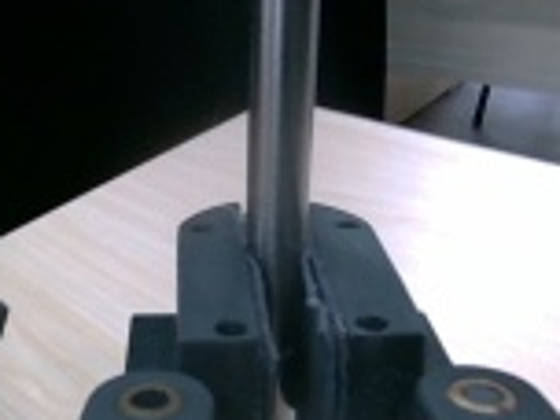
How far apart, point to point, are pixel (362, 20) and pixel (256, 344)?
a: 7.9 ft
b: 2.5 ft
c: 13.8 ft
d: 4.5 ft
d

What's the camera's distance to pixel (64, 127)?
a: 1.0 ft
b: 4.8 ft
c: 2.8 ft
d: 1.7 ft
b

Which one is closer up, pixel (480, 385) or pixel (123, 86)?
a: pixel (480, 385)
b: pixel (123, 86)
a

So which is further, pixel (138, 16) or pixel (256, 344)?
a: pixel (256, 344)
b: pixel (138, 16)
b

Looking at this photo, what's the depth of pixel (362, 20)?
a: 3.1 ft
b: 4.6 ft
b

